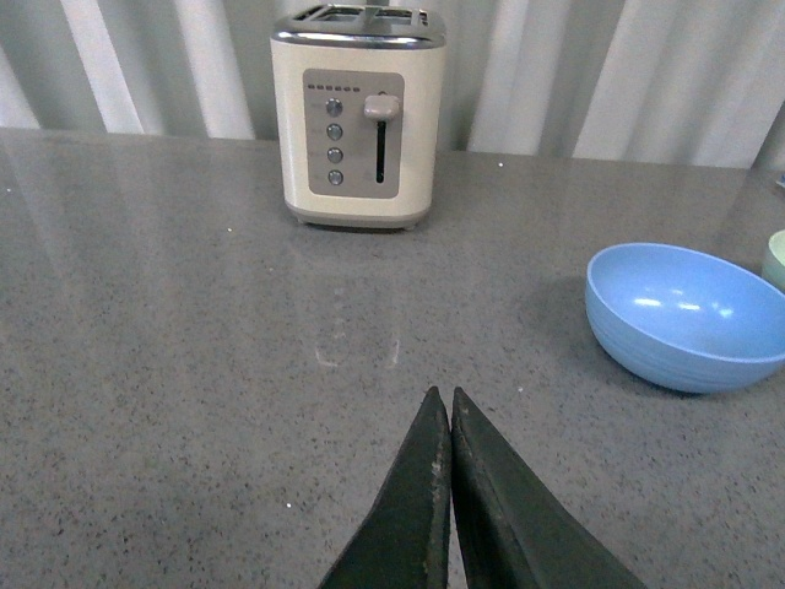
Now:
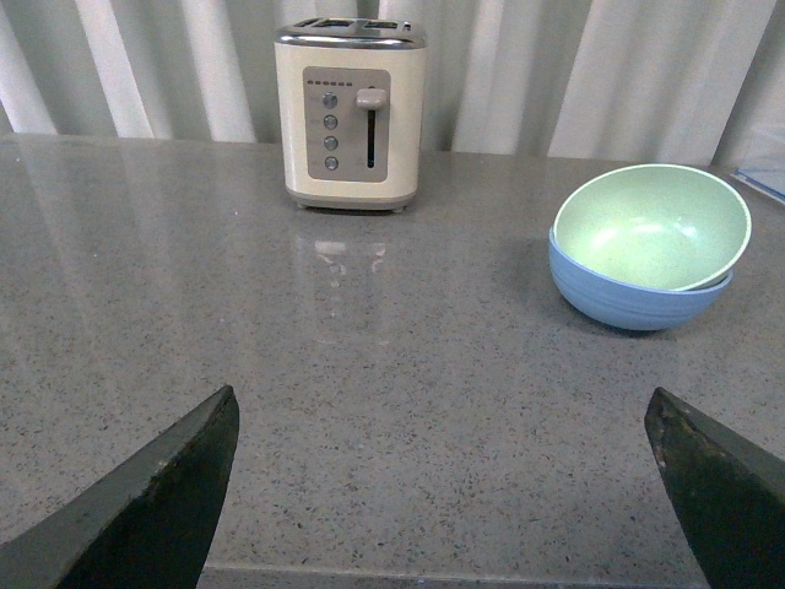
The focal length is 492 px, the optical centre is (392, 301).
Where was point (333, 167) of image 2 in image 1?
[337, 182]
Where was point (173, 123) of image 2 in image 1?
[165, 117]
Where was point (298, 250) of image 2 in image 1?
[297, 279]
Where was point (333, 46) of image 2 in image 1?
[337, 45]
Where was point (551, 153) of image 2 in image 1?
[576, 154]
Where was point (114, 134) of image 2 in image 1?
[102, 129]
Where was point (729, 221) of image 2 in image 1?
out of view
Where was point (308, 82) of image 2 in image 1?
[309, 87]
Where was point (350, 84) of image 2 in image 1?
[357, 89]
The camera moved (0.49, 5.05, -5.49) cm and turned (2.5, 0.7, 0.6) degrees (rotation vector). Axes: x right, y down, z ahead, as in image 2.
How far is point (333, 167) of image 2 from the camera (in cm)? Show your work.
Same point in image 1: (337, 182)
Lens distortion: small
Without the rotation = (337, 182) rotated by (-2.5, -0.7, -0.6) degrees = (330, 205)
Shift in y = 205 - 167 = 38 px
Pixels from centre = 205 - 301 = -96 px
Depth = (focal length * move down - pixels from centre * move ahead) / shift = (492 * 5.05 - (-96) * (-5.49)) / 38 = (2484.6 - 527.04) / 38 = 1957.56 / 38 = 51.5 cm
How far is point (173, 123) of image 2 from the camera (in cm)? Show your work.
Same point in image 1: (165, 117)
Lens distortion: small
Without the rotation = (165, 117) rotated by (-2.5, -0.7, -0.6) degrees = (159, 143)
Shift in y = 143 - 123 = 20 px
Pixels from centre = 143 - 301 = -158 px
Depth = (focal length * move down - pixels from centre * move ahead) / shift = (492 * 5.05 - (-158) * (-5.49)) / 20 = (2484.6 - 867.42) / 20 = 1617.18 / 20 = 80.9 cm
